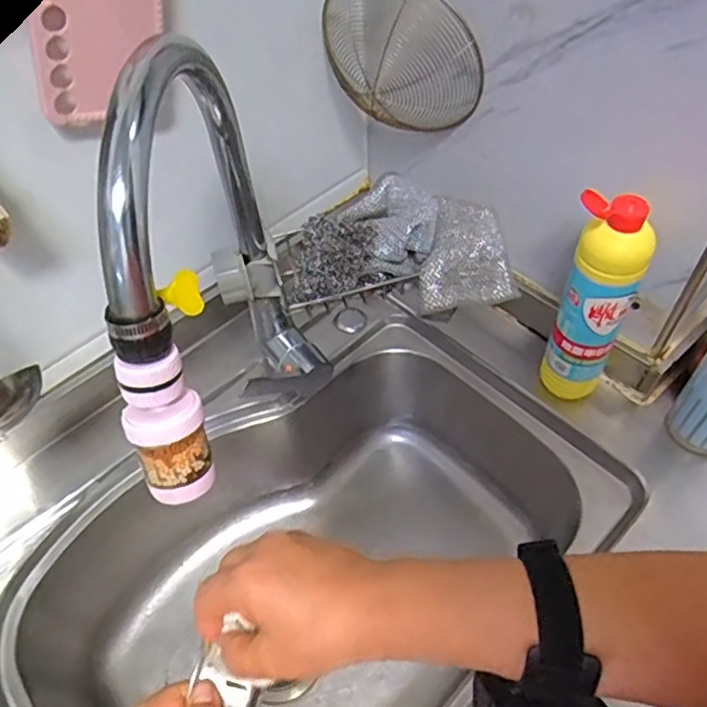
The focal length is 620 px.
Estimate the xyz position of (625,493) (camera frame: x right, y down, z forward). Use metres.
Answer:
(0.266, 0.137, 0.611)

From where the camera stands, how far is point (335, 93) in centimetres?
68.2

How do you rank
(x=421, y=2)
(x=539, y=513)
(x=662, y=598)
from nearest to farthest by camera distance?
(x=662, y=598) → (x=421, y=2) → (x=539, y=513)

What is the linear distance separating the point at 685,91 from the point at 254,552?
16.62 inches

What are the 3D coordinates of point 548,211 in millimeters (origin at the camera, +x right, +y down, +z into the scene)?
(195, -142, 626)

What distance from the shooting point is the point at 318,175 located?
754 mm

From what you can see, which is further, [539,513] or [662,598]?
[539,513]

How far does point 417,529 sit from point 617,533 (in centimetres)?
26.8

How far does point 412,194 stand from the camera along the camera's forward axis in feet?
1.890

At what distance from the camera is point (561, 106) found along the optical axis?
21.26 inches

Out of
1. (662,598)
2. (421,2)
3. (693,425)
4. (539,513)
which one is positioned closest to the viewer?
(662,598)

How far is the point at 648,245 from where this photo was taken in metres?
0.499

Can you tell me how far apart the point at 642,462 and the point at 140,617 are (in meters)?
0.585

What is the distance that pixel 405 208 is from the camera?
58.4 centimetres

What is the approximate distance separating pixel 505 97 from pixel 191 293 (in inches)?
15.04

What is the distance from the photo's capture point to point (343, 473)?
857 mm

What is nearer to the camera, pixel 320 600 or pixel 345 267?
pixel 320 600

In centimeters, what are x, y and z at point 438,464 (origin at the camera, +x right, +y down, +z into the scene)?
(11.1, 14.5, 81.5)

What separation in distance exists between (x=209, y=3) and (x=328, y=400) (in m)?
0.454

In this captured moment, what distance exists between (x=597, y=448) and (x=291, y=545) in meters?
0.398

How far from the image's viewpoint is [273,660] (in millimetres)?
332

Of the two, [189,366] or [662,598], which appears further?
[189,366]

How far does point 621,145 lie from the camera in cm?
52.0
